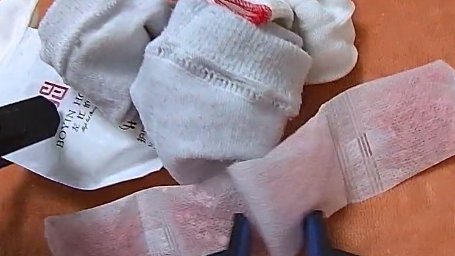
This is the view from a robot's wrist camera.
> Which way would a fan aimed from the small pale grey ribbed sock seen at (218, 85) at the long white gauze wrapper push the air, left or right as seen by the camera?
Right.
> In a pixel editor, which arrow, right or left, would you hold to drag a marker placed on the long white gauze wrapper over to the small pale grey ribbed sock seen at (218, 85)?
Left.
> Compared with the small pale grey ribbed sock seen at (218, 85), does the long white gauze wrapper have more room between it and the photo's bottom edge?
No.
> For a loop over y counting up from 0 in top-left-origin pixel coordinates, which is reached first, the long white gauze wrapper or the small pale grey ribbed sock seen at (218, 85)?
The small pale grey ribbed sock.
